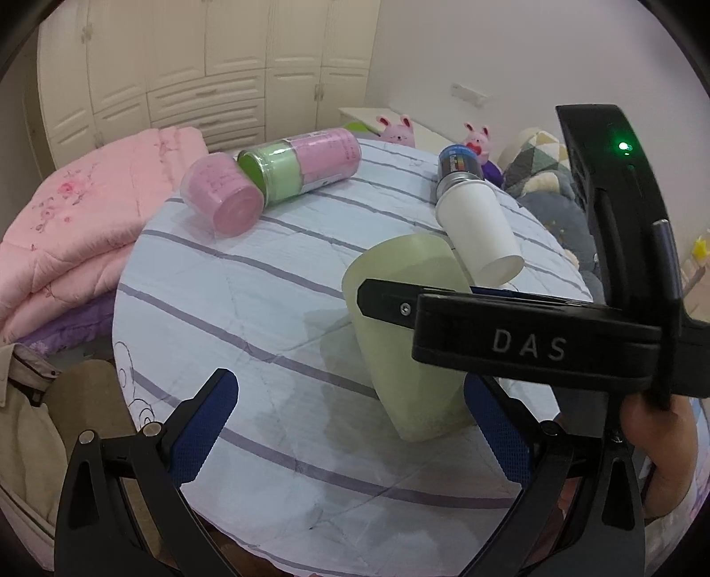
Question: Is the pink-and-green jar near [306, 160] nearer to the point the photo was taken from than the white paper cup near [479, 231]?
Answer: no

Question: Which is closer to the camera if you compare the pink cup near [226, 195] and the blue-labelled can near [457, 169]?
Answer: the pink cup

Question: Quick sanity check: pixel [446, 104] more than 52 cm out from the camera?
Answer: yes

Question: Camera distance of pixel [558, 288]? Give it in cm. Roughly is fine.
Answer: 25 cm

Question: Pixel [236, 453] — depth? Give it in cm. Roughly is fine.
Answer: 13 cm

Question: How far from the camera would you say pixel [201, 365] is? Give it in cm. Roughly is fine.
Answer: 16 cm

Question: whats closer to the camera pixel [536, 164] or pixel [171, 203]
Answer: pixel [171, 203]

